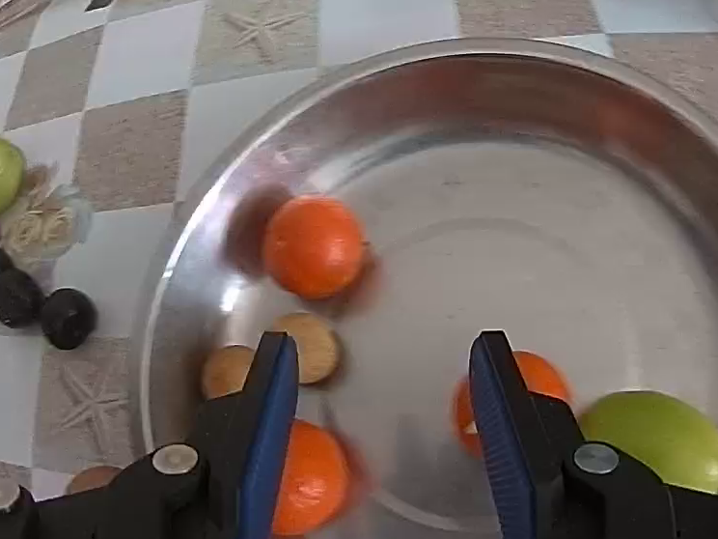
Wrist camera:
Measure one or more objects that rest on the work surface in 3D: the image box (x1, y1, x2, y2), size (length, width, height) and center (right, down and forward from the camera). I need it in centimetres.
black round fruit: [40, 288, 97, 350]; [2.4, 2.0, 1.8]; [-12.4, 2.5, 23.8] cm

